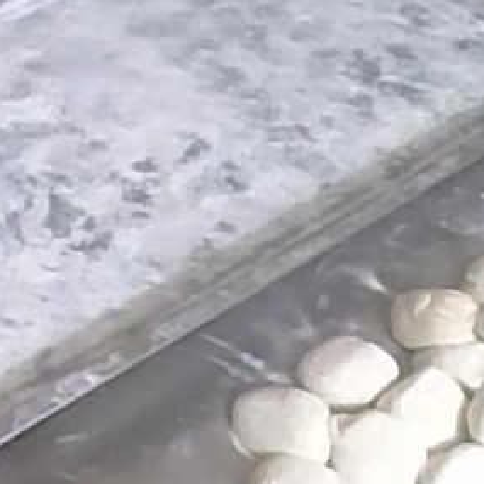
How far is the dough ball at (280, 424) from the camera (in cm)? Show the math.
Edge pixels: (229, 422), (330, 422)
True size: about 5.2 cm
Size in pixels = 330 - 229 = 101 px
Focal length: about 1030 px
Distance = focal length * true size / size in pixels = 1030 * 5.2 / 101 = 53.0 cm
